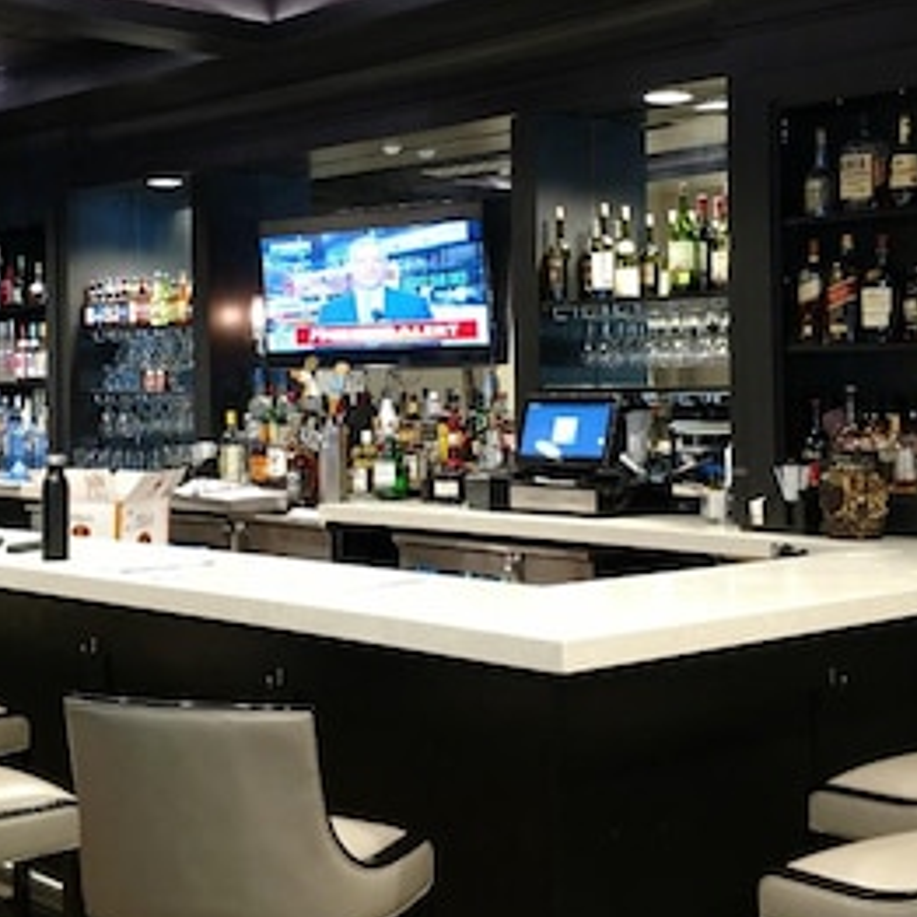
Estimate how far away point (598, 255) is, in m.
6.05
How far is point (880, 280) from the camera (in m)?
5.00
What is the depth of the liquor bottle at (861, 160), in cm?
505.5
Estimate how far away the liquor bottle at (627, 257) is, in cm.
598.0
